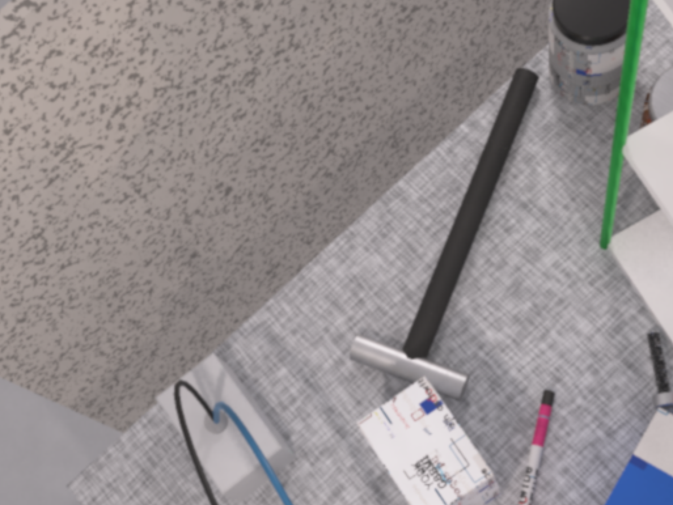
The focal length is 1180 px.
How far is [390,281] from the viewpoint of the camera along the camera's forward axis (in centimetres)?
113.6

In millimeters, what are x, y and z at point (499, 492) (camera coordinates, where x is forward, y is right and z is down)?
(1027, 142, 210)

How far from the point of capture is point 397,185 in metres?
1.165

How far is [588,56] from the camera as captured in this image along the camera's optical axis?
105.4cm

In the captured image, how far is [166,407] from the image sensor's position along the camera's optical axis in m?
1.065

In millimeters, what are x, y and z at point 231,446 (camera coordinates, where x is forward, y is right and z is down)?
(1044, -94, 173)

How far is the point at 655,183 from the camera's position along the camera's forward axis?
2.824 feet

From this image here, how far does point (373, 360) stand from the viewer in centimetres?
109.0

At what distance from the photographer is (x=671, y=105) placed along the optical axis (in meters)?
1.036

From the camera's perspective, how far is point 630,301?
3.577 feet

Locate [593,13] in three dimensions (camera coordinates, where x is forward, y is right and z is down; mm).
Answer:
(1035, 226, -209)

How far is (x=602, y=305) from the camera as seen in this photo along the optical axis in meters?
1.093
